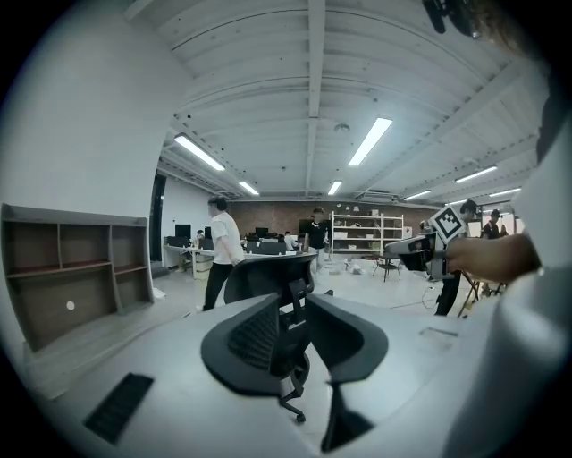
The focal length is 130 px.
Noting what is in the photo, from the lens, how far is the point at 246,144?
2.433 meters

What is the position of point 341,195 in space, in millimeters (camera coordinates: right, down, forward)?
(2154, -1339, 5126)

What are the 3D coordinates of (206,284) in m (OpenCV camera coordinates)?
(-1.929, 1.301, 2.782)

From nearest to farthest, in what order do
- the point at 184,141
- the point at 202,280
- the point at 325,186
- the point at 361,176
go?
1. the point at 184,141
2. the point at 202,280
3. the point at 361,176
4. the point at 325,186

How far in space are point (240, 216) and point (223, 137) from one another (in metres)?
3.814

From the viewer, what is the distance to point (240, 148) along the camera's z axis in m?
2.558

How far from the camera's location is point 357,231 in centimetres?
500.5

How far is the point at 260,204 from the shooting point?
5565mm

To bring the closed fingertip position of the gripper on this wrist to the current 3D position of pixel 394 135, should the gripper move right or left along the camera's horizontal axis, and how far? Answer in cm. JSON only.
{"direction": "right", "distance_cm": 189.9}

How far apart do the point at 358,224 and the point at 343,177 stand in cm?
207.2

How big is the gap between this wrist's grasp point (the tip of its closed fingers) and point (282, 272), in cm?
31.3

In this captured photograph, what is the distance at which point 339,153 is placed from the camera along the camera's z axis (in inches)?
104.13

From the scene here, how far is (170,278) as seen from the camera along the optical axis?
2712 millimetres

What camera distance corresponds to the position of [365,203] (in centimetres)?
501.2

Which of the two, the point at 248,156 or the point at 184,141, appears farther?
the point at 248,156

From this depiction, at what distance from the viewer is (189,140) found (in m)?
1.476

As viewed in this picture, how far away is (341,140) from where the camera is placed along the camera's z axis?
7.281 ft

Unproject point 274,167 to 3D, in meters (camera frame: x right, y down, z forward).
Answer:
(-0.357, -1.668, 3.494)

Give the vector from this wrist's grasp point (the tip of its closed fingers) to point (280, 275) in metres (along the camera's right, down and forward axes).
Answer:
(-0.032, 0.093, 0.297)

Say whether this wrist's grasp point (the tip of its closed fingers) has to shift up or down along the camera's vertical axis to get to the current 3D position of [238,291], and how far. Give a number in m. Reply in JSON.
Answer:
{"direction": "down", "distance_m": 0.128}

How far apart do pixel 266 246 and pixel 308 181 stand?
240.7 centimetres

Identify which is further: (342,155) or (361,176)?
(361,176)

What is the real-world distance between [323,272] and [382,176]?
329.2 centimetres

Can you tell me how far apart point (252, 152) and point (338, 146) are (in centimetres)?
184.2

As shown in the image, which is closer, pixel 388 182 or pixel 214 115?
pixel 214 115

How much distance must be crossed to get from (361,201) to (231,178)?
4.978 metres

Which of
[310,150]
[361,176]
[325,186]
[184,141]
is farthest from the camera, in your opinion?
[325,186]
